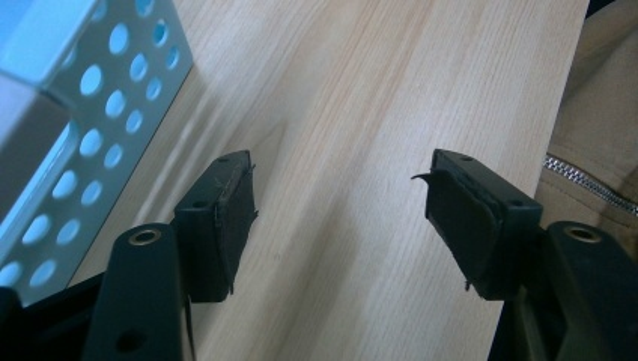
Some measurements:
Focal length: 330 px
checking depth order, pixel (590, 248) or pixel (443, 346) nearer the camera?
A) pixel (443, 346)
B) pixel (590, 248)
B
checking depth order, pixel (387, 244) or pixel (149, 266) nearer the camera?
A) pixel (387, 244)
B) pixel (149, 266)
B
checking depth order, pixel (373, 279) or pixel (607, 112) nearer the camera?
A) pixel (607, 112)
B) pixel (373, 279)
B
